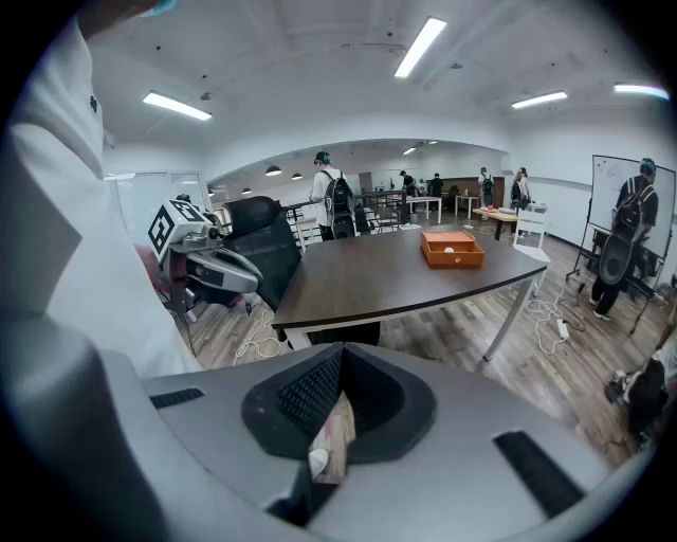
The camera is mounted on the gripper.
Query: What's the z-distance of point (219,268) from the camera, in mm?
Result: 170 mm
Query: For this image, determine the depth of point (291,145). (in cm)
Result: 284.9 cm
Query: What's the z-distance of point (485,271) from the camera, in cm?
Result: 52.9 cm
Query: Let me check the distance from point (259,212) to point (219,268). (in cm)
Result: 73.5 cm
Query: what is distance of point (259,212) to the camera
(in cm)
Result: 77.7 cm
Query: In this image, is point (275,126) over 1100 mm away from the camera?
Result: yes
